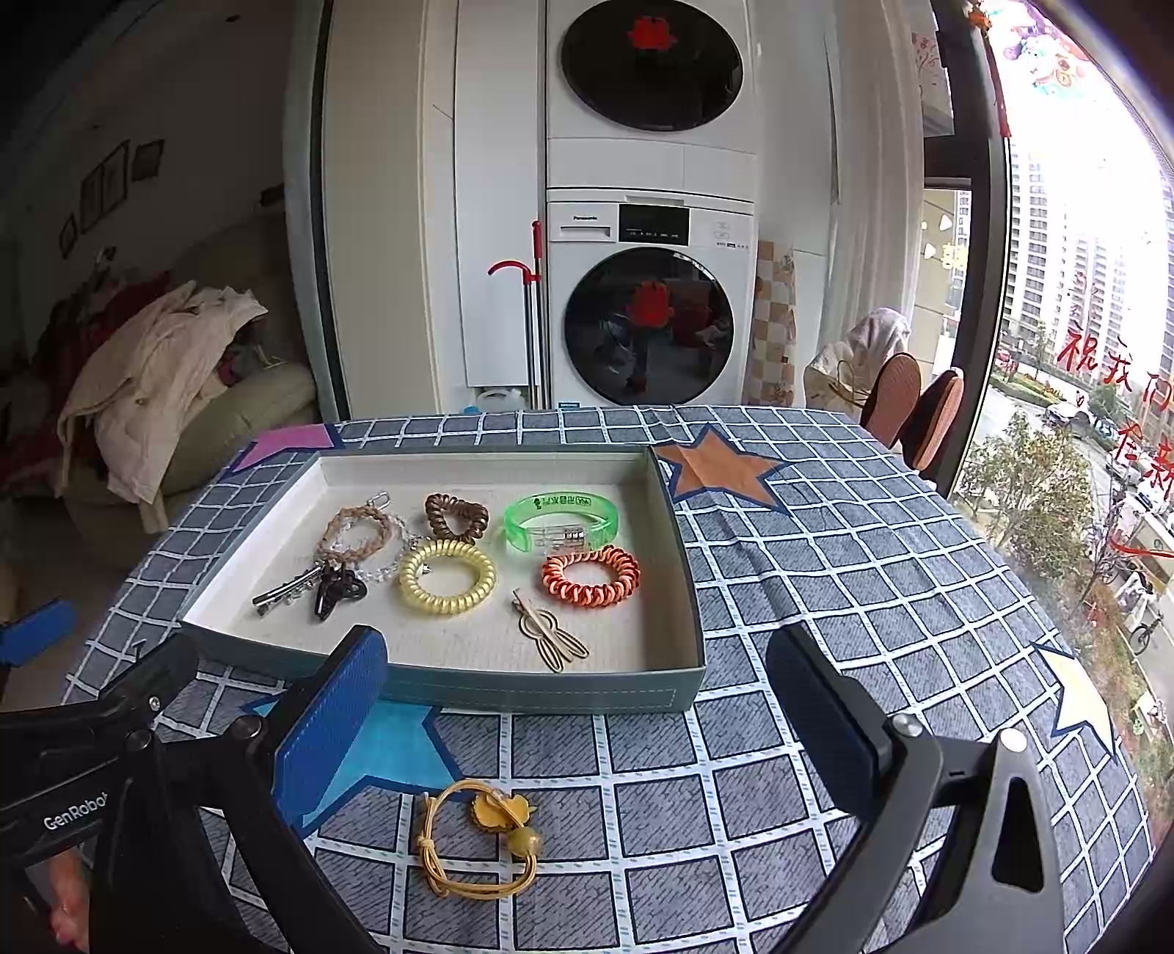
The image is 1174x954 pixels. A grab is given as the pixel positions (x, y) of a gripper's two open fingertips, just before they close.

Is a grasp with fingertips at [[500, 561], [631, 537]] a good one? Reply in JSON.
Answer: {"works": true}

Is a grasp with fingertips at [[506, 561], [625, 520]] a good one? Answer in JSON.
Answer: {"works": true}

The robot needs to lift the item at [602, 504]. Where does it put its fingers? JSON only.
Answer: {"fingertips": [[495, 558], [632, 537]]}

